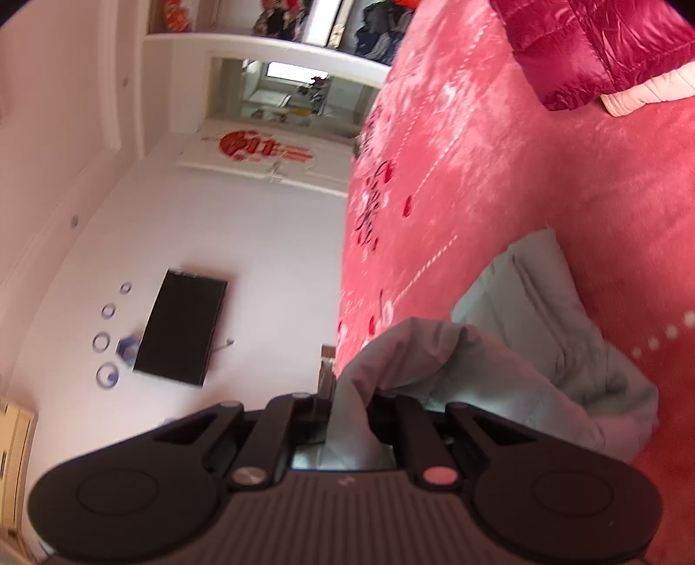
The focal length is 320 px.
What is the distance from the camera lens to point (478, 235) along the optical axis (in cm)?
39.3

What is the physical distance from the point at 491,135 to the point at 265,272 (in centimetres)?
189.2

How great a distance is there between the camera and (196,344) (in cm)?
165.2

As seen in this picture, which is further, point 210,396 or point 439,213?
point 210,396

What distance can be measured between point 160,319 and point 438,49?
1.809 metres

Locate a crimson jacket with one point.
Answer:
(577, 47)

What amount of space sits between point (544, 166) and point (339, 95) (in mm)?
5896

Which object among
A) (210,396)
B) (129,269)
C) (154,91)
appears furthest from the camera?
(154,91)

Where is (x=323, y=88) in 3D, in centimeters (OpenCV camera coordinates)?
(-42.5, -394.4, 496.7)

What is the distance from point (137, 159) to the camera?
7.794ft

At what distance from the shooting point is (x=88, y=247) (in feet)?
5.873

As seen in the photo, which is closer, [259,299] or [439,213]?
[439,213]

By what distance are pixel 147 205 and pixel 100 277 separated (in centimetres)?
73.1

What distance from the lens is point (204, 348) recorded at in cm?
165.6

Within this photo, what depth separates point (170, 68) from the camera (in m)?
2.110

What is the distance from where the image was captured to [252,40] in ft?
5.421

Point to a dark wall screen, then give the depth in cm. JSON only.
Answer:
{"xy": [180, 325], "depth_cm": 167.4}

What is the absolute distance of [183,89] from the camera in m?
2.353

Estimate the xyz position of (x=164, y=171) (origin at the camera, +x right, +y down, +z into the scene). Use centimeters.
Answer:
(-160.2, -118.4, 237.0)
